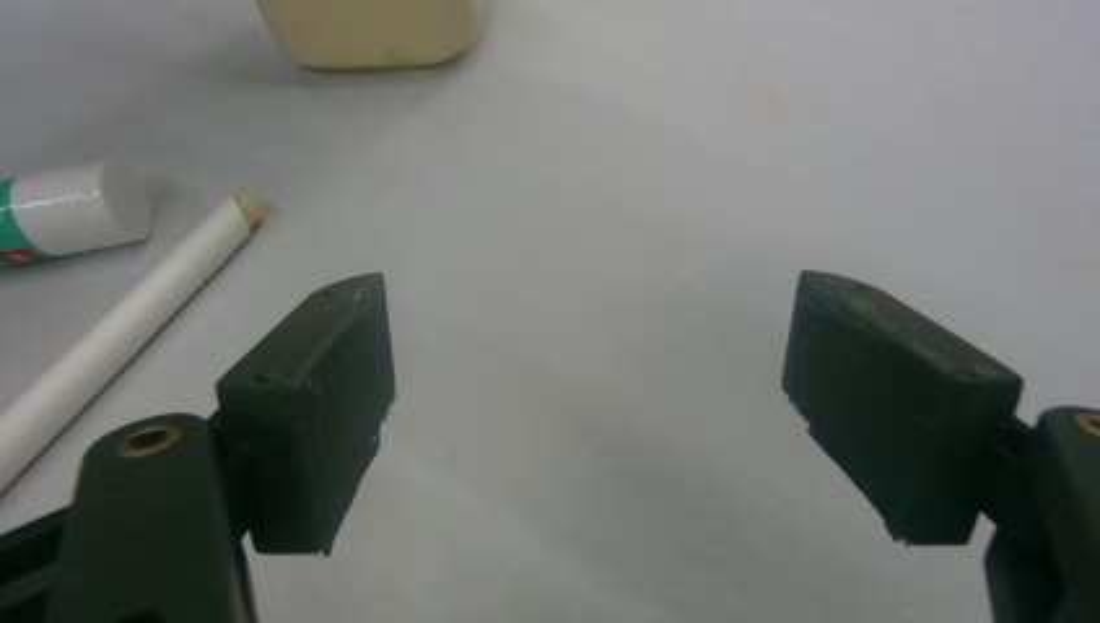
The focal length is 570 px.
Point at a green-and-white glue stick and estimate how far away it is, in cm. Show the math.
Pixel: (63, 206)
Endpoints: (63, 170), (79, 252)
Size in the image = sqrt((79 - 63)**2 + (252 - 170)**2) = 84 px
Physical size ~ 2.5 cm
Depth = focal length * physical size / size in the image = 570 * 2.5 / 84 = 17.0 cm
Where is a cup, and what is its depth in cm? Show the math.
Pixel: (369, 32)
Endpoints: (273, 35), (478, 35)
Size in the image = 478 - 273 = 205 px
Physical size ~ 7.8 cm
Depth = focal length * physical size / size in the image = 570 * 7.8 / 205 = 21.7 cm
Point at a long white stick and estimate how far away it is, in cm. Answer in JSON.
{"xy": [131, 323], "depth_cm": 16.0}
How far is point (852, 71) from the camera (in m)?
0.222
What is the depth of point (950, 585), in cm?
12.8
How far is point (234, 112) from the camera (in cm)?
22.2
